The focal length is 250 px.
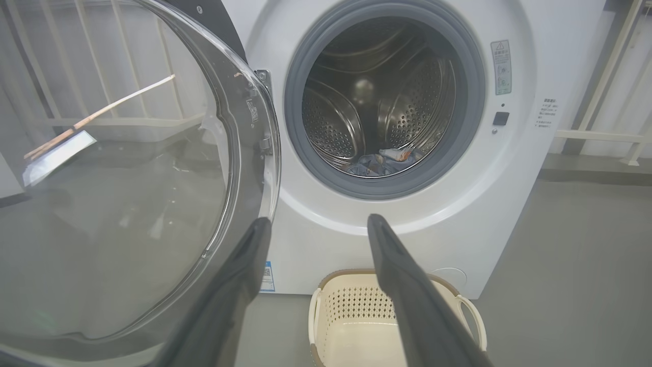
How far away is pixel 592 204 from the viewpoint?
3.272 ft

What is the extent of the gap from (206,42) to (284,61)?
0.523ft

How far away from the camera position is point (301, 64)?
0.377 meters

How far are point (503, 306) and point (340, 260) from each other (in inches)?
16.63

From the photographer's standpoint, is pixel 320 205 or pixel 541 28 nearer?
pixel 541 28

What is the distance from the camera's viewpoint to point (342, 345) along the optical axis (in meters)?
0.518

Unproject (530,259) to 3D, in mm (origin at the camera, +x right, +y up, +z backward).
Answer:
(610, -236, -725)

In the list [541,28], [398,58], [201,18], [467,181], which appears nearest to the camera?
[201,18]

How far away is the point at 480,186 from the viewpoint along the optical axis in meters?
0.455

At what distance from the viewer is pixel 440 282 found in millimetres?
500

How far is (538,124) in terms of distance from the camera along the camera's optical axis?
0.391 metres

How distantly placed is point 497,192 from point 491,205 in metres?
0.028

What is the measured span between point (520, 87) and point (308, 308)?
0.606 m

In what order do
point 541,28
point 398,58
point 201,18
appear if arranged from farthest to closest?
point 398,58
point 541,28
point 201,18

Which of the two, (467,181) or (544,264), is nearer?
(467,181)

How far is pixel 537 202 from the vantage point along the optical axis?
101.1 centimetres

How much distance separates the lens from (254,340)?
1.697 feet

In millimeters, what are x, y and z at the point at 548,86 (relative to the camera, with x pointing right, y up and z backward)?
(340, 144, -364)

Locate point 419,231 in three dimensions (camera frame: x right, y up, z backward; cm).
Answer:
(18.8, -10.4, -49.8)

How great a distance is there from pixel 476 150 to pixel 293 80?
13.25 inches

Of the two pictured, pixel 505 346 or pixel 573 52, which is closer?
pixel 573 52

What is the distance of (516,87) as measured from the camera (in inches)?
15.07

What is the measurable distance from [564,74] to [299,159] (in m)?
0.436
